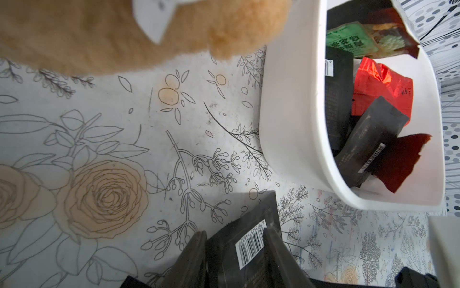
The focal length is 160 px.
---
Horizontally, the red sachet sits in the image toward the right.
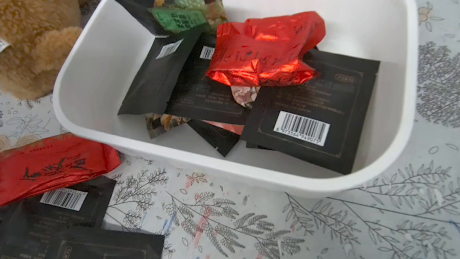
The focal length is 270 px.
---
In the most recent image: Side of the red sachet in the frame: left.
